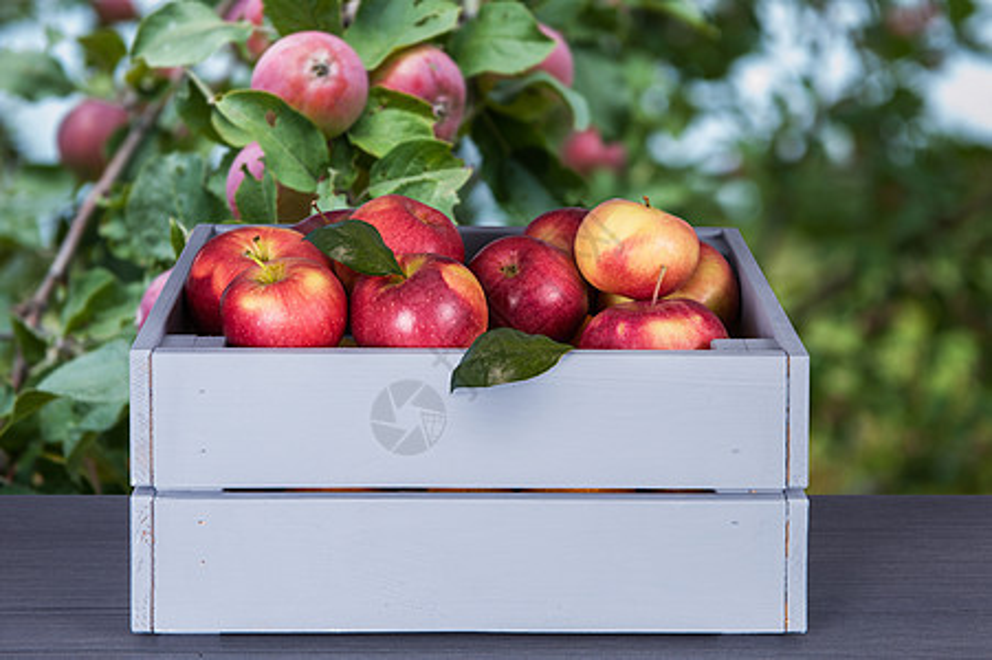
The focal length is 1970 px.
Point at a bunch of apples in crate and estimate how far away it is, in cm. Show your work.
Pixel: (454, 298)
Edges: (185, 284), (735, 280)
Apparent size = √((735 - 185)² + (284 - 280)²) = 550 px
Real size ≈ 32.2 cm
Distance = focal length · real size / apparent size = 1970 · 32.2 / 550 = 115.3 cm
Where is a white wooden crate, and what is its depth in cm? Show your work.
Pixel: (469, 449)
Edges: (133, 482), (806, 482)
Apparent size = 806 - 133 = 673 px
Real size ≈ 35.5 cm
Distance = focal length · real size / apparent size = 1970 · 35.5 / 673 = 103.9 cm
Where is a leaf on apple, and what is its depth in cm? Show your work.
Pixel: (506, 359)
Edges: (452, 372), (568, 344)
Apparent size = √((568 - 452)² + (372 - 344)²) = 119 px
Real size ≈ 6.2 cm
Distance = focal length · real size / apparent size = 1970 · 6.2 / 119 = 102.6 cm
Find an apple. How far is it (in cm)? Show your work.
Pixel: (654, 326)
Edges: (583, 331), (722, 324)
Apparent size = √((722 - 583)² + (331 - 324)²) = 139 px
Real size ≈ 7.7 cm
Distance = focal length · real size / apparent size = 1970 · 7.7 / 139 = 109.1 cm
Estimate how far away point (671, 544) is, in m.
1.050
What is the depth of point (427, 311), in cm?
107.9
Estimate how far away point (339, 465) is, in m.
1.035
